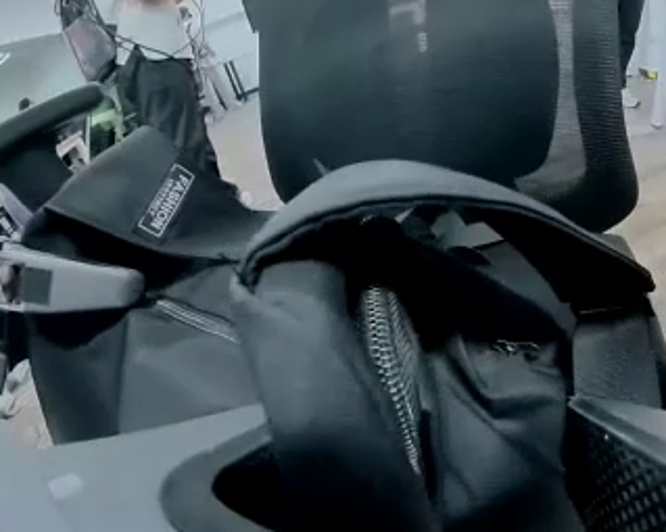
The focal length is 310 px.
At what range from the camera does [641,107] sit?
1124 mm

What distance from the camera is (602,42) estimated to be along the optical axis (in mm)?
167

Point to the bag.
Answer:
(374, 366)

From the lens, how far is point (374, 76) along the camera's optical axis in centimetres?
31.8

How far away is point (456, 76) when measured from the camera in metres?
0.269

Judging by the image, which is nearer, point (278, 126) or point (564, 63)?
point (564, 63)

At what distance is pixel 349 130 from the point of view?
364 mm

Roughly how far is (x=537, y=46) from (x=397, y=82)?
153mm

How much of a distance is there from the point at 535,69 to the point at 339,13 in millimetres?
237

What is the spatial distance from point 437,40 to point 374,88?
0.088 meters

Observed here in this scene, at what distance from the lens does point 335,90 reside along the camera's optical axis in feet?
1.150

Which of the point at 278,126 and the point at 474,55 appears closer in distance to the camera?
the point at 474,55

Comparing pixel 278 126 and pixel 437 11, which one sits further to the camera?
pixel 278 126

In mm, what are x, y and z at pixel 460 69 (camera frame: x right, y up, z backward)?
(117, 200, -264)

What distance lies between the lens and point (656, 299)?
0.498 meters

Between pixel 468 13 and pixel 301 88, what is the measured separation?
0.219m

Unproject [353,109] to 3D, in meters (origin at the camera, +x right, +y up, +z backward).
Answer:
(0.016, 0.182, -0.348)

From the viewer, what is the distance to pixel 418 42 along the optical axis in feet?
0.907
